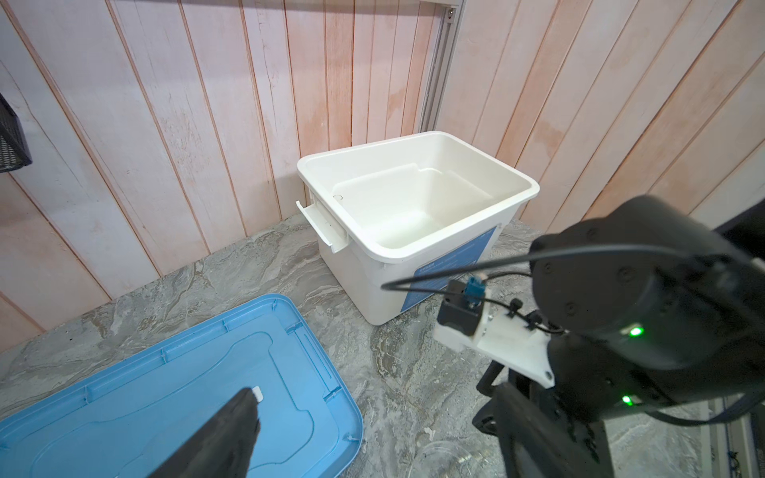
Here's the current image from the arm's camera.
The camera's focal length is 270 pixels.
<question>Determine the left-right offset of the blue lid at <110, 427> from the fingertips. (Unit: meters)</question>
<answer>That's 0.285m left.</answer>
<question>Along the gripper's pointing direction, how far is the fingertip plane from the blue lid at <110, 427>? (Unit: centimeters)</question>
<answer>I'd say 11.9cm.</answer>
